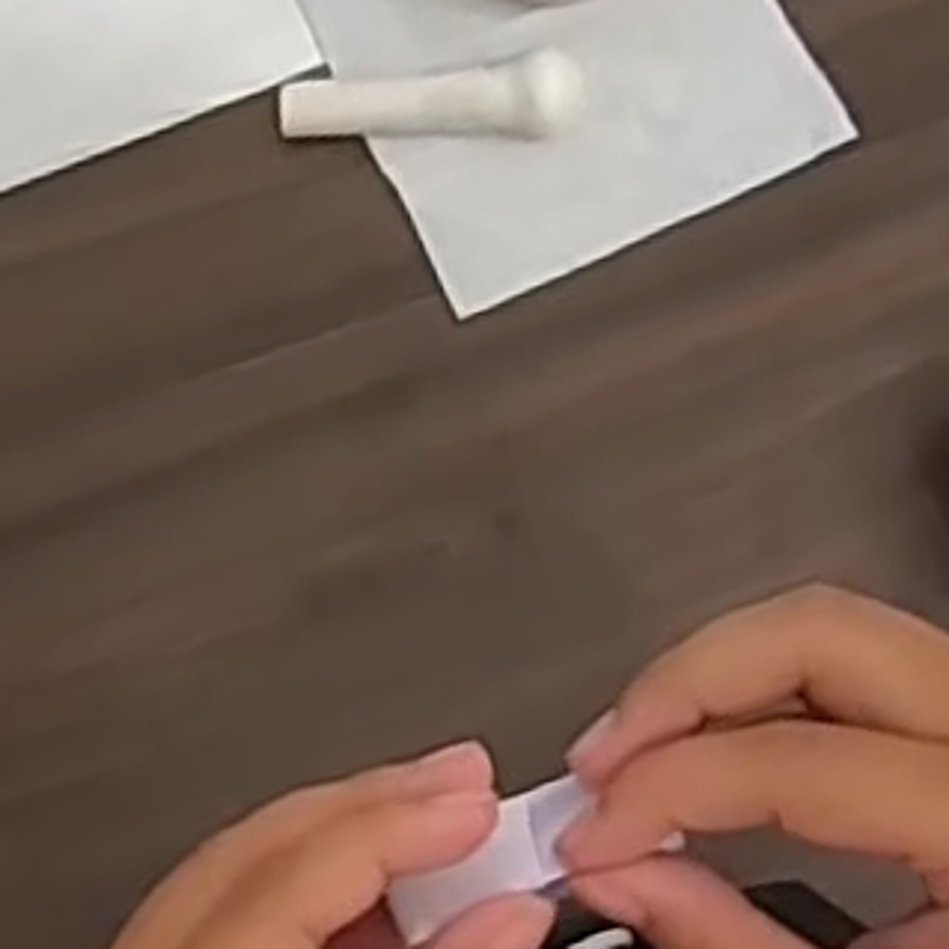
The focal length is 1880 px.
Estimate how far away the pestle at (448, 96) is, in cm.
59.1
